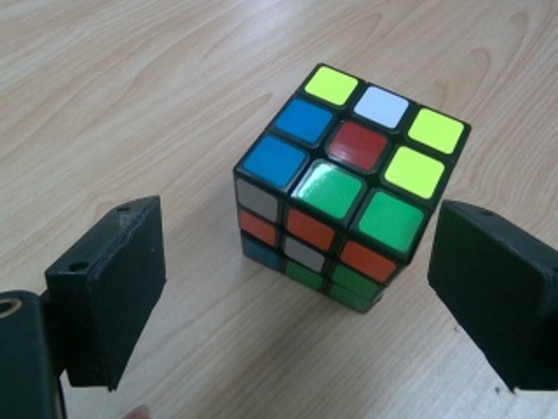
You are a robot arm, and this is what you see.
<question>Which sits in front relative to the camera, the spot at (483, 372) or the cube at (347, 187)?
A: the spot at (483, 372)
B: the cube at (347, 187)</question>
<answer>B</answer>
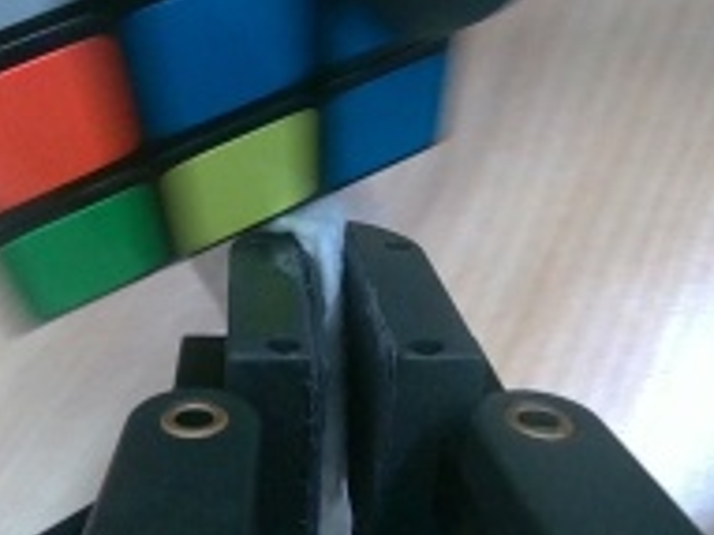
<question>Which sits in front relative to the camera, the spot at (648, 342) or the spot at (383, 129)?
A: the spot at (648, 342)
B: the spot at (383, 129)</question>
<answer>B</answer>
